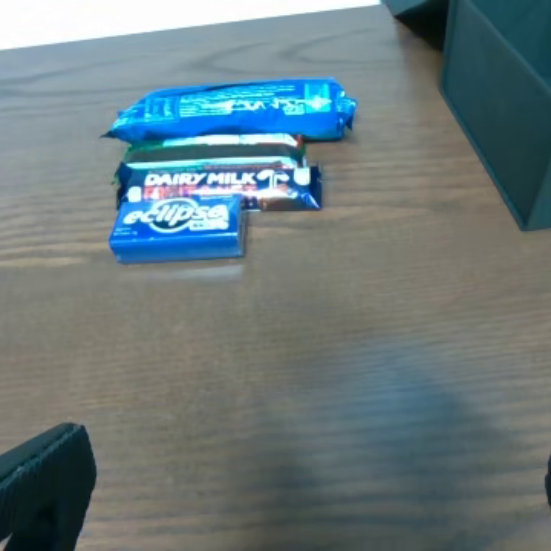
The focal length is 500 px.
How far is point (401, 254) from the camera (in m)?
0.302
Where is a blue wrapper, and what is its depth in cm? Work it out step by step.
Position in the image: (300, 106)
Edges: (124, 111), (354, 109)
Size in the image = √((354 - 124)² + (111 - 109)²) = 230 px
Physical size ≈ 16.8 cm
Distance = focal length × physical size / size in the image = 500 × 16.8 / 230 = 36.5 cm
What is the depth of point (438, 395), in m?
0.239
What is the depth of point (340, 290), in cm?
28.6
